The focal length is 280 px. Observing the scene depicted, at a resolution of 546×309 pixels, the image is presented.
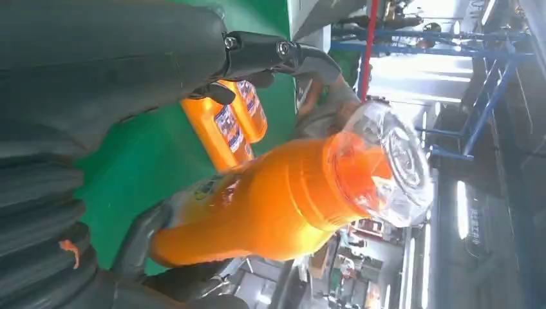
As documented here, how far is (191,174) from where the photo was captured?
51.7 cm

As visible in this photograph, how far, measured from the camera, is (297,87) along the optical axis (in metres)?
0.96

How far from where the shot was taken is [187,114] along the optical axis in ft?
1.43

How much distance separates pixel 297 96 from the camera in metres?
0.98

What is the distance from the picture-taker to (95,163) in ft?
1.12

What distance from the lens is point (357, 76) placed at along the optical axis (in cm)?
225.1

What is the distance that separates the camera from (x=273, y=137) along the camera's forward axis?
846 mm

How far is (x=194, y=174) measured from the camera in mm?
524

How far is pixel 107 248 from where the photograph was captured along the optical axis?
14.99 inches
